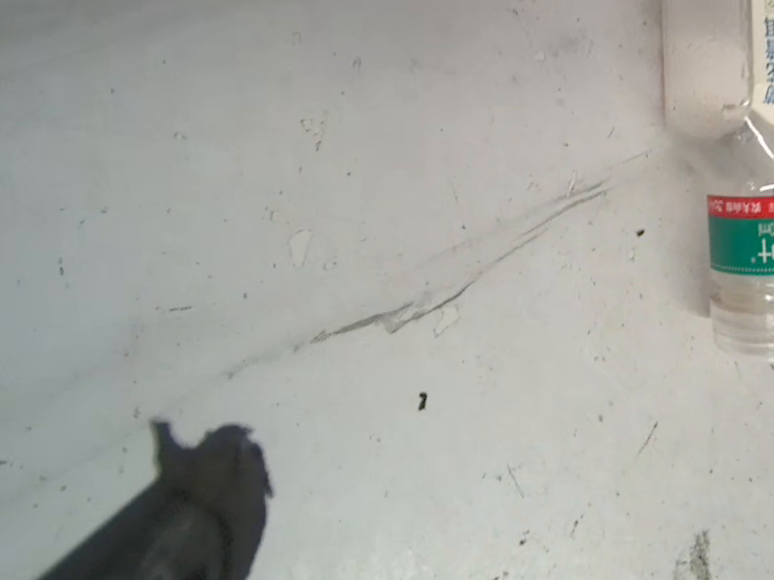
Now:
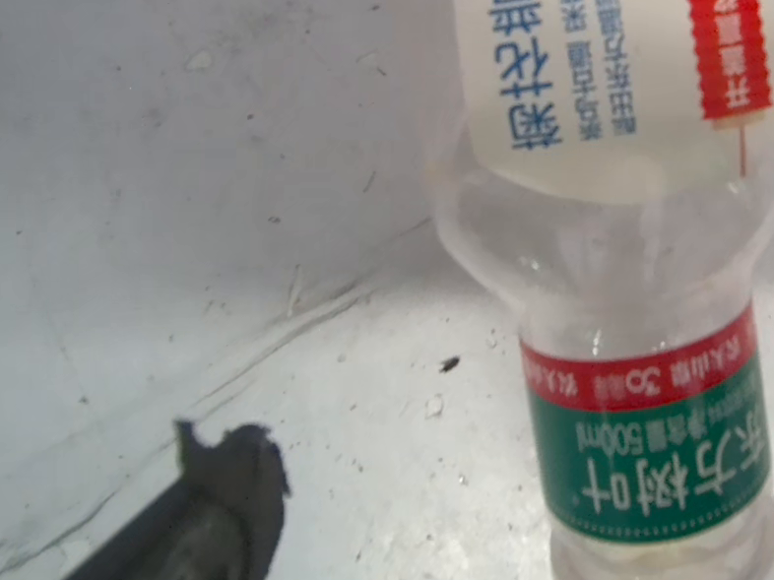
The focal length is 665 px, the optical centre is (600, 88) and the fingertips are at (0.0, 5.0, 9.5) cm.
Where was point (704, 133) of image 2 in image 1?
out of view
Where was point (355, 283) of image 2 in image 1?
[600, 183]
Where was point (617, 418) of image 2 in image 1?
out of view
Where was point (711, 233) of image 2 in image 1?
out of view
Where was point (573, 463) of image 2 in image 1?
[754, 242]
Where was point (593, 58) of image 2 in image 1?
out of view
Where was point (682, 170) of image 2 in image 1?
out of view
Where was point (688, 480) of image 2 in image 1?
out of view
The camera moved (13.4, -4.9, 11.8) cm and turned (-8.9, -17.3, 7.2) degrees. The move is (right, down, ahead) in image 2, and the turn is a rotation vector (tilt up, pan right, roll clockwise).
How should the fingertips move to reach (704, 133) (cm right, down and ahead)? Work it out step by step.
In image 1: out of view, so can't triangulate
Depth by eye ≈ 8.7 cm
Right of the camera = (x - centre x) · depth / focal length = (704 - 600) · 8.7 / 665 = 1.4 cm
Down from the camera = (y - centre y) · depth / focal length = (133 - 88) · 8.7 / 665 = 0.6 cm
From the fingertips = (right, down, depth) - fingertips = (1.4, 0.6, 8.7) - (0.0, 5.0, 9.5) = (1.4, -4.4, -0.8) cm
Would the fingertips close on that exact spot? no
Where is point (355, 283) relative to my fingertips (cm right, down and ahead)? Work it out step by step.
In image 1: (600, 183)
Lens distortion: small
Without the rotation = (600, 183) rotated by (8.9, 17.3, -7.2) degrees = (812, 67)
Shift in x = 812 - 355 = 457 px
Pixels from centre = 812 - 600 = 212 px
Depth = (focal length · move right - pixels from centre · move ahead) / shift = (665 · 13.4 - 212 · 11.8) / 457 = (8911 - 2501.6) / 457 = 6409.4 / 457 = 14.0 cm
Right of the camera ≈ -5.1 cm
Down from the camera ≈ 3.8 cm
From the fingertips = (right, down, depth) - fingertips = (-5.1, 3.8, 14.0) - (0.0, 5.0, 9.5) = (-5.1, -1.2, 4.5) cm
Would the fingertips close on that exact spot? no
